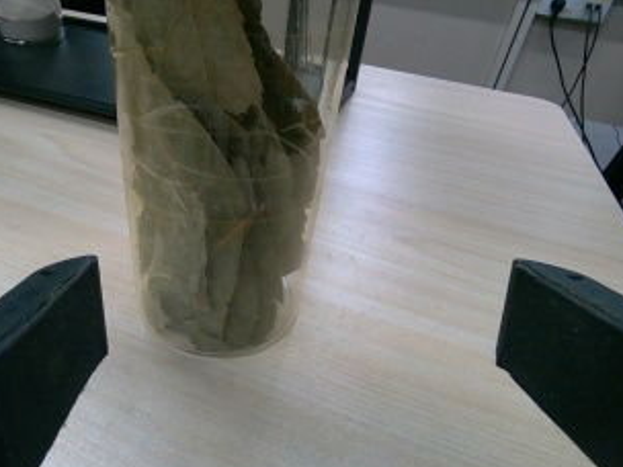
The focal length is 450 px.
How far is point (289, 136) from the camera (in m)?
0.12
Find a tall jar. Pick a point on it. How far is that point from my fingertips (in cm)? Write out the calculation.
Where the fingertips would meet: at (292, 269), depth ≈ 11.2 cm
Tall jar: at (232, 64), depth ≈ 10.6 cm
Forward = object depth - fingertip depth = 10.6 - 11.2 = -0.6 cm
Right of the fingertips ≈ -1.5 cm
Down from the fingertips ≈ -4.9 cm
Distance = √(forward² + right² + down²) = √((-0.6)² + (-1.5)² + (-4.9)²) = 5.2 cm
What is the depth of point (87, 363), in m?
0.09
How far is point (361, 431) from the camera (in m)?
0.14
